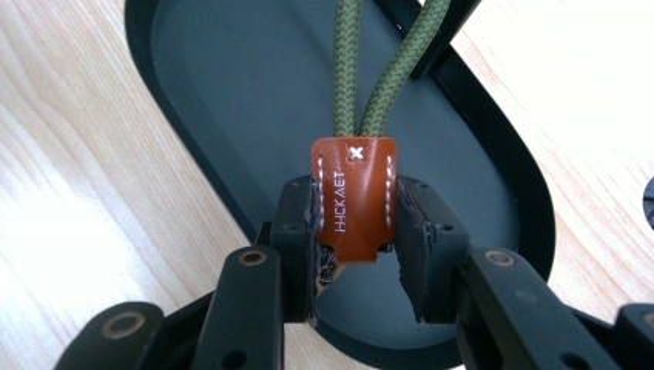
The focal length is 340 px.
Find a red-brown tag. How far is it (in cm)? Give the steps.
Location: (355, 173)
Edges: (353, 137), (353, 262)
Apparent span = 262 - 137 = 125 px
Actual span ≈ 3.6 cm
Distance from the camera = focal length · actual span / apparent span = 340 · 3.6 / 125 = 9.8 cm
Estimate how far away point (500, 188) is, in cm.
21.0
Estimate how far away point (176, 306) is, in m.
0.20
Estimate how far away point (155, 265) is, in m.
0.20
